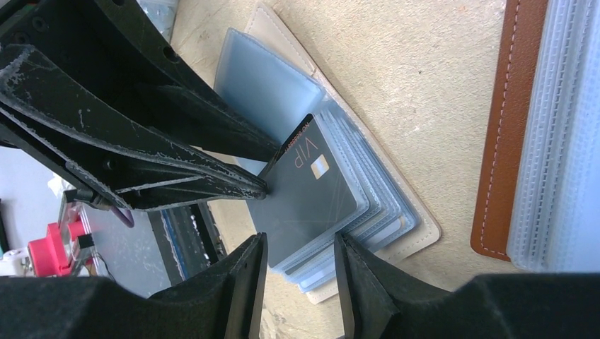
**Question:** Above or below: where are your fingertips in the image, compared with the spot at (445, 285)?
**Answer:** Above

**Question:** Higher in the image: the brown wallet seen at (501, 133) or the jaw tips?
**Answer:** The brown wallet seen at (501, 133)

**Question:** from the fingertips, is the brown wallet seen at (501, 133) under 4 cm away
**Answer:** No

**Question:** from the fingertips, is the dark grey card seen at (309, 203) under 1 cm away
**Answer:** No

